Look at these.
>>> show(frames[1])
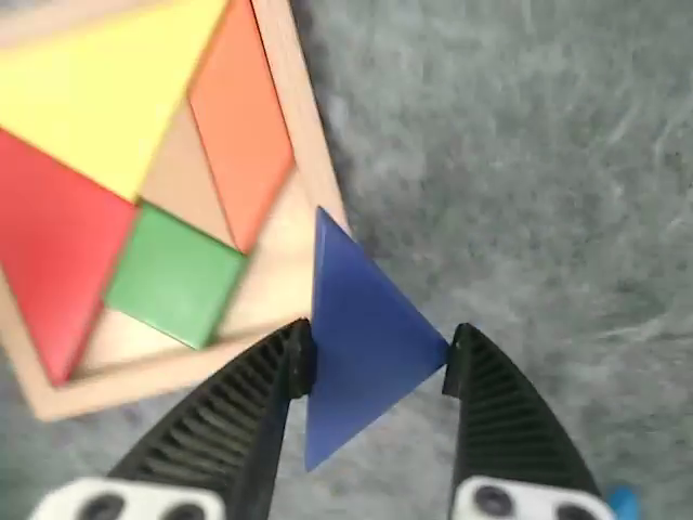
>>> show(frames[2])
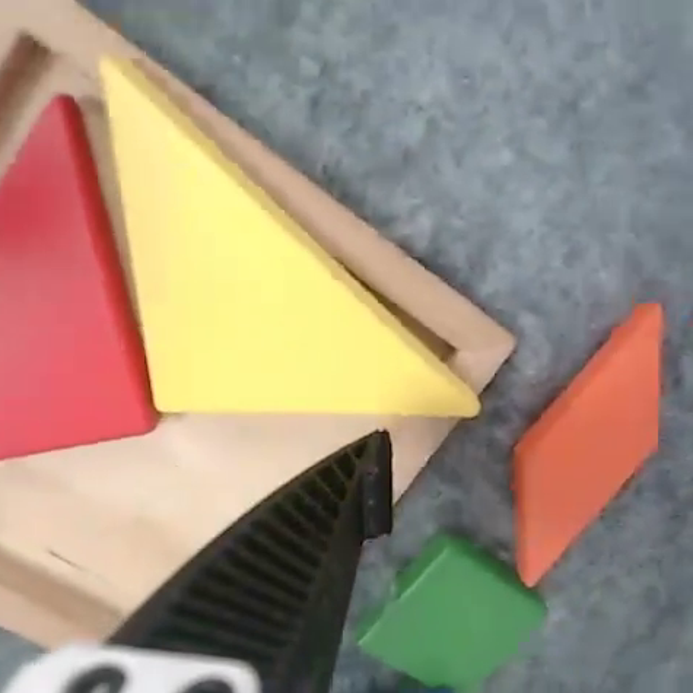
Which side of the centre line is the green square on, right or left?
right
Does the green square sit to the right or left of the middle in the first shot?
left
